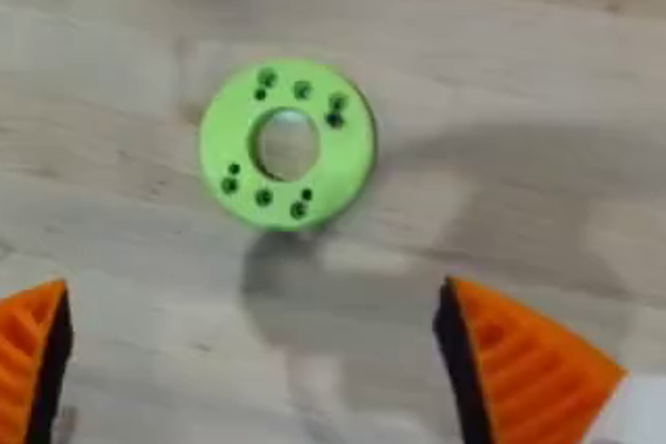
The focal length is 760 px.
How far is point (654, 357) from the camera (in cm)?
38.3
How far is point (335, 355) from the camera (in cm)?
41.3
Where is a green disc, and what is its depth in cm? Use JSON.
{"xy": [276, 86], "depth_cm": 38.7}
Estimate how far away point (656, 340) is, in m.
0.382
